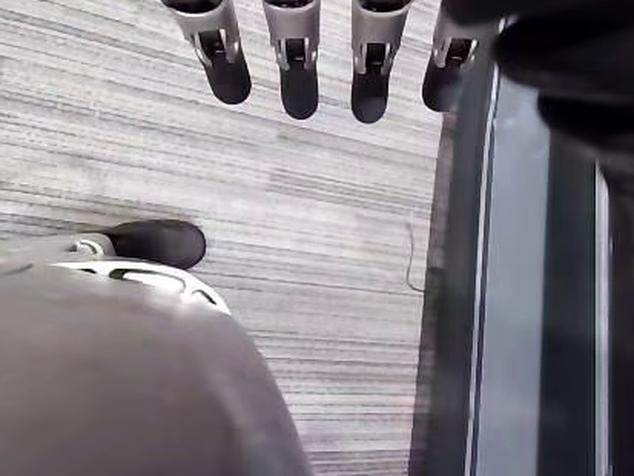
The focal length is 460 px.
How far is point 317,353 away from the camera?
0.628 meters

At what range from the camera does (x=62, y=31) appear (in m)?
0.548

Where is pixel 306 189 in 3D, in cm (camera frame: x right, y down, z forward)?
(-1.3, -6.6, 63.1)

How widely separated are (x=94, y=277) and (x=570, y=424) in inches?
23.63

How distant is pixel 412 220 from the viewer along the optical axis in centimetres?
67.8

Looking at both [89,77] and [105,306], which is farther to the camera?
[89,77]

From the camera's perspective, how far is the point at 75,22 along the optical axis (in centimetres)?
55.2

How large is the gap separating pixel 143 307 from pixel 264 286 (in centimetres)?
41.7

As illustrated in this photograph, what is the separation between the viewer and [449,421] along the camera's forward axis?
1.935 feet

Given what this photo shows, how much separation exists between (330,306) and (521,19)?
0.586 metres

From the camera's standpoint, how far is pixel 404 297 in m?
0.670

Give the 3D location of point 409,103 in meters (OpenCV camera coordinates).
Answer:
(0.139, -0.201, 0.683)

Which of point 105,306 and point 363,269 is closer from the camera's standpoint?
point 105,306

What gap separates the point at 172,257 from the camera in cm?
53.7

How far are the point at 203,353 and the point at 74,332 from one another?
4.4 cm

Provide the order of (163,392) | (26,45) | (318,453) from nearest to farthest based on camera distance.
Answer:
(163,392) → (26,45) → (318,453)

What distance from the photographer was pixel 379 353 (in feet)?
2.154

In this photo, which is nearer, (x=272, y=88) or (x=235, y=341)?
(x=235, y=341)

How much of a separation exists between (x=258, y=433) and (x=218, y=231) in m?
0.462

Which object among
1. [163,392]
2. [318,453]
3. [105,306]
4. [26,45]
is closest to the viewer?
[163,392]

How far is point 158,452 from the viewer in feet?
0.446

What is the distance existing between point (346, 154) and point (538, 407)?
41.1cm

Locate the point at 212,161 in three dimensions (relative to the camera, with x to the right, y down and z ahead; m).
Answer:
(-0.129, -0.096, 0.595)
